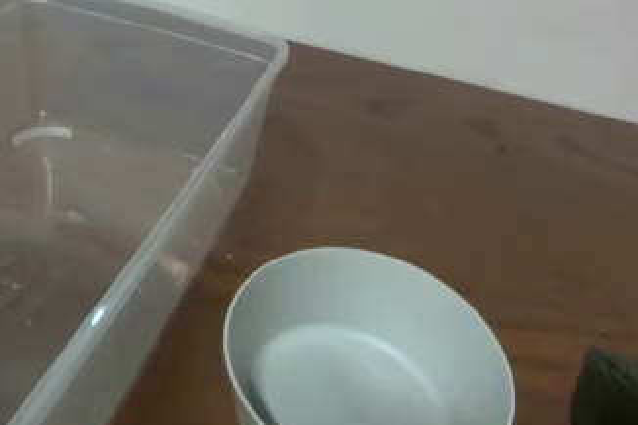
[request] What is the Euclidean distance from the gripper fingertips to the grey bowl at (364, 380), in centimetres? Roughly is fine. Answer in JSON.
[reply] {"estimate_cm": 23}
